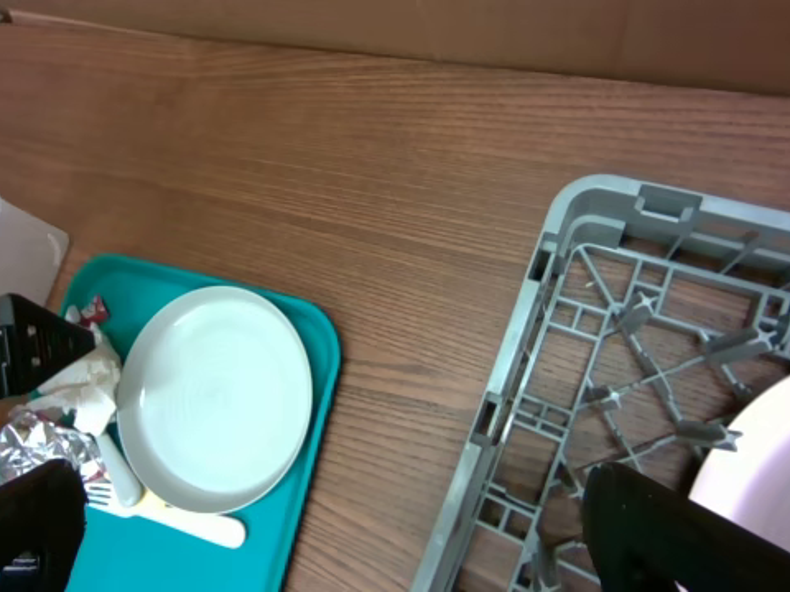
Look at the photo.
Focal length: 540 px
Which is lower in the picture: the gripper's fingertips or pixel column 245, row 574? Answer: pixel column 245, row 574
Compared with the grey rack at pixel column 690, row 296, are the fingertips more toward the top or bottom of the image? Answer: bottom
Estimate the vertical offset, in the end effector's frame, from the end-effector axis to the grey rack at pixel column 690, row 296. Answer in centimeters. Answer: 7.7 cm down
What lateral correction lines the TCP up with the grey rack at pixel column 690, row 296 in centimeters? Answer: 23.5 cm to the right
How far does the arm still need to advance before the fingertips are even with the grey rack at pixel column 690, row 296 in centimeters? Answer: 24.9 cm
